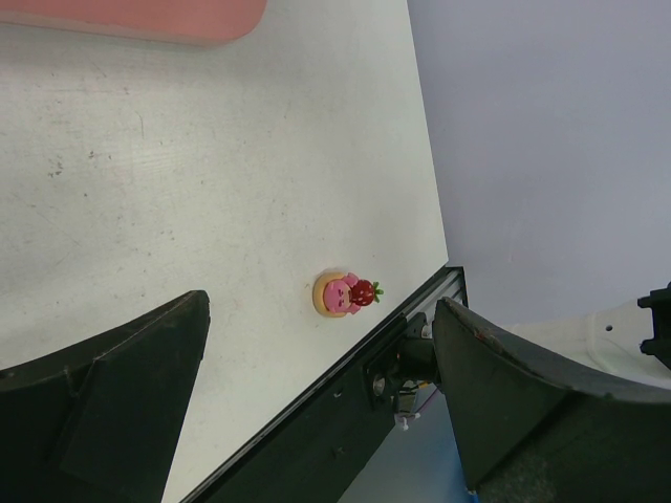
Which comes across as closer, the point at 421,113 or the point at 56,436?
the point at 56,436

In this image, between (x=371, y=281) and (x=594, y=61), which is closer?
(x=371, y=281)

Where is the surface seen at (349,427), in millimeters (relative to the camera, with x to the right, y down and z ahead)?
(21, 214, 516)

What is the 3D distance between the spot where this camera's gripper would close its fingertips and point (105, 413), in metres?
0.080

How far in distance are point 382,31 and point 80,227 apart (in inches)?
21.37

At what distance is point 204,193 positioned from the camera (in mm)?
355

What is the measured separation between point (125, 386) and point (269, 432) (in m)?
0.354

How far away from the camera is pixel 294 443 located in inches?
17.01

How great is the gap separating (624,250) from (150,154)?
72.5cm

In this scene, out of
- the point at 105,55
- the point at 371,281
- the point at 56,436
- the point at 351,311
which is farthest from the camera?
the point at 371,281

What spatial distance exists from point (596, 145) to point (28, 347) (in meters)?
0.771

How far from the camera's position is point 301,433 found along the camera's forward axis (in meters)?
0.442

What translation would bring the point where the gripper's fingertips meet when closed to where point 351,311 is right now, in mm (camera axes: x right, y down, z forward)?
(26, 48, 332)

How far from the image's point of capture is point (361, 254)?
21.83 inches

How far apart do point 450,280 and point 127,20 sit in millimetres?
685

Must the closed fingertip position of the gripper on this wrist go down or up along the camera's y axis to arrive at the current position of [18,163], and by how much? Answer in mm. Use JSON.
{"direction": "up", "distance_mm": 73}

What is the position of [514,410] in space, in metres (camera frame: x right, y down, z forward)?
(0.037, 0.031, 0.083)

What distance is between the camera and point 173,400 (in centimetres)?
11.9

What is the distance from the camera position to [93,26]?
0.880 ft

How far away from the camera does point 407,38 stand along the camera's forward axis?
706 mm

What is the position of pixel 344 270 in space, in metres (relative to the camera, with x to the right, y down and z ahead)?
(0.014, 0.019, 0.523)

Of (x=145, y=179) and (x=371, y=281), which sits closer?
(x=145, y=179)

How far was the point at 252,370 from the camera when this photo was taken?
0.391 meters

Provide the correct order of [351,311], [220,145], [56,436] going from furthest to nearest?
[351,311] > [220,145] > [56,436]

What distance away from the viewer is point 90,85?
0.281 m

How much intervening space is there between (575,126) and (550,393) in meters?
0.736

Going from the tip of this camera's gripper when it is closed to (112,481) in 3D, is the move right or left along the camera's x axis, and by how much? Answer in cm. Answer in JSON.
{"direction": "left", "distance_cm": 4.2}
